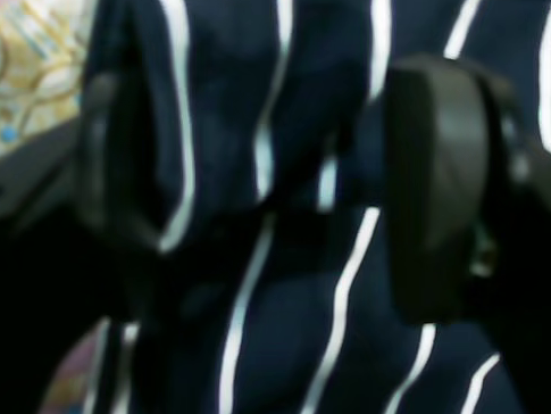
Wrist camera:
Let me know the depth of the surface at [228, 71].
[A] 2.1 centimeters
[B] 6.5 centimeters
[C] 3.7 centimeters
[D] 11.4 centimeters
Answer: D
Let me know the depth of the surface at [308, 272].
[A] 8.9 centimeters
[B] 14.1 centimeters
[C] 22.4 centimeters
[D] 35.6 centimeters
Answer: B
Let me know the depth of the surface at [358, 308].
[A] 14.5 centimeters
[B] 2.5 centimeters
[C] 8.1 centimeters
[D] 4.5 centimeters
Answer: A
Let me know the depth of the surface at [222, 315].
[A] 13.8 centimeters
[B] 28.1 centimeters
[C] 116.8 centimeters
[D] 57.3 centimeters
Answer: A
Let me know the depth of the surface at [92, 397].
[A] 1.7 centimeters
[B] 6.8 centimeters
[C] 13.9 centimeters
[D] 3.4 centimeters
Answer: C
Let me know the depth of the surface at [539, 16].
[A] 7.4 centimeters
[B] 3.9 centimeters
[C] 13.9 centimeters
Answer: C
